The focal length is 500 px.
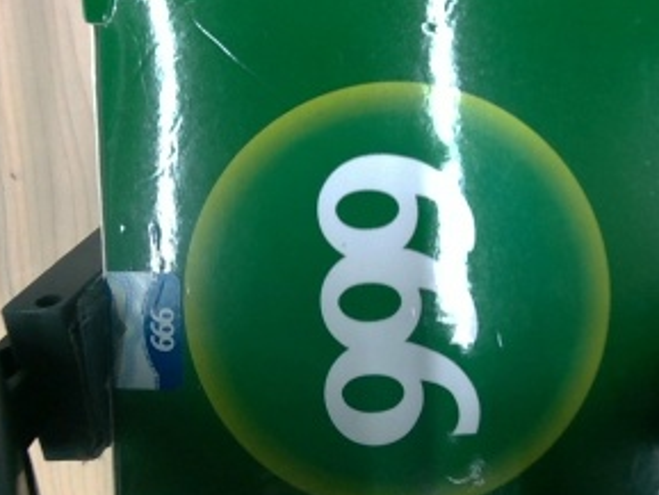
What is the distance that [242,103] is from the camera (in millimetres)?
72

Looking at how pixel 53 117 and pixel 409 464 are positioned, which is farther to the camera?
pixel 53 117

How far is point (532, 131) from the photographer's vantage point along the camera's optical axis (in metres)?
0.07

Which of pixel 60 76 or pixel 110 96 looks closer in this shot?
pixel 110 96

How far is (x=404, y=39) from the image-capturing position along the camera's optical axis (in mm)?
70

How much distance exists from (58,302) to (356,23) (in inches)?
2.30

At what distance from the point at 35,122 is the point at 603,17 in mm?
166

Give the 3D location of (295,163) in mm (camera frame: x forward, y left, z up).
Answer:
(73, 5, 12)

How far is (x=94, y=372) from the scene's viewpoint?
7.3 cm

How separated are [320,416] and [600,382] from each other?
42 millimetres

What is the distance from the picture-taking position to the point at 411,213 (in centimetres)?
7.2

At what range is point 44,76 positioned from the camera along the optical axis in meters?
0.16

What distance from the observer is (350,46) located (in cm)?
7.1

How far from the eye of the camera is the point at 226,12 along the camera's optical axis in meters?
0.07

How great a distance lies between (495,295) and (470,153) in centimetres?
2.1

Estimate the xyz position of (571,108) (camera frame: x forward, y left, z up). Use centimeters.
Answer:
(7.1, -3.5, 2.0)

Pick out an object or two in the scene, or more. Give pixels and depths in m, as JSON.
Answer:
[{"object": "green box", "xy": [386, 256], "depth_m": 0.073}]
